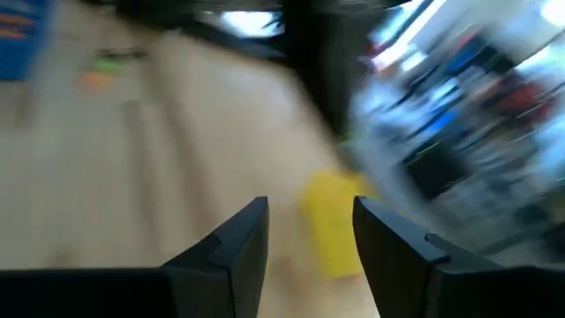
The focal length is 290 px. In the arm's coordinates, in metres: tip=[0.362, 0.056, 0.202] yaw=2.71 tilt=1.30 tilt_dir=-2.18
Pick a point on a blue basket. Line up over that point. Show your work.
Blue basket: at (18, 49)
Spot straight below the gripper: below the image
Gap right in the image ≈ -0.223 m
Gap up in the image ≈ 0.204 m
Image right, in the arm's axes = (cos(yaw), sin(yaw)) = (cos(2.71), sin(2.71)) = (-0.908, 0.418)
Image up, in the arm's axes = (-sin(yaw), cos(yaw)) = (-0.418, -0.908)
Move = gap right × image right + gap up × image up = -0.223 × (-0.908, 0.418) + 0.204 × (-0.418, -0.908) = (0.117, -0.278) m
Goal = tip + move = (0.362, 0.056) + (0.117, -0.278) = (0.479, -0.222) m
Distance to move = √(0.117² + (-0.278)²) = 0.302 m
Lined up already (within 0.02 m)? 0.302 ≥ 0.02, so no
